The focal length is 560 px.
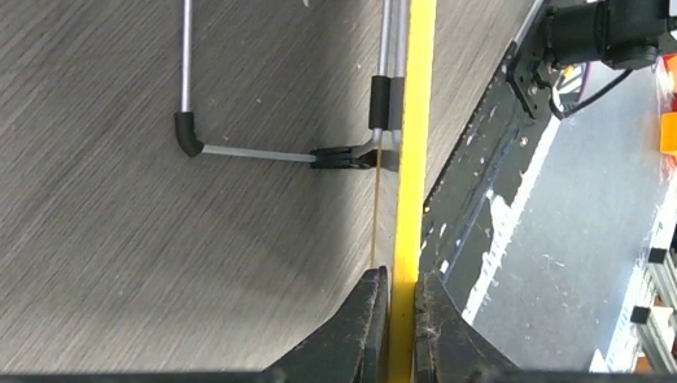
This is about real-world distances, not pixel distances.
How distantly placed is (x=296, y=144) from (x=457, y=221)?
0.642ft

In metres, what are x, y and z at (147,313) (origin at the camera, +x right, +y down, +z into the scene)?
(-0.106, 0.069, 0.325)

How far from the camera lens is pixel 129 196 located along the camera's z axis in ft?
1.043

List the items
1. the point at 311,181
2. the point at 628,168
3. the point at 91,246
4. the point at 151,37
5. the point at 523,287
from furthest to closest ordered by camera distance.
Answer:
the point at 628,168
the point at 523,287
the point at 311,181
the point at 151,37
the point at 91,246

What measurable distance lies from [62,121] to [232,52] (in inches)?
4.22

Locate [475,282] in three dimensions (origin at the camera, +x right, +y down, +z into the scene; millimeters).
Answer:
(135, 89, 535)

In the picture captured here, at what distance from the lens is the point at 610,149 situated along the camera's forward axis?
29.46 inches

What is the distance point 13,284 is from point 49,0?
0.138 m

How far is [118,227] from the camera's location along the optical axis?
31.4cm

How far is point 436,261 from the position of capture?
1.623 ft

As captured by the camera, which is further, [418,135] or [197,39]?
[197,39]

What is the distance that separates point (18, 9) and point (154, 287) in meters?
0.153

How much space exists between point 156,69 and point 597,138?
0.596m

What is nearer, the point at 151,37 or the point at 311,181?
the point at 151,37

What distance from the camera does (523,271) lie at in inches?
23.46

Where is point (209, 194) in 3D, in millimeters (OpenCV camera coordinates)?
(-76, 2, 349)

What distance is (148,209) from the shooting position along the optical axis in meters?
0.325

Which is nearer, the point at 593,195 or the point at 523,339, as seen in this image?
the point at 523,339

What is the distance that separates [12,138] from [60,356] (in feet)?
0.359

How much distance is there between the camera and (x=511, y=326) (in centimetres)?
58.2

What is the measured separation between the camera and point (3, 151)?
28.0 centimetres

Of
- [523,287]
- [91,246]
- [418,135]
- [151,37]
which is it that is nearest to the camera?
[418,135]

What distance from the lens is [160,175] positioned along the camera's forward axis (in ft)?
1.080
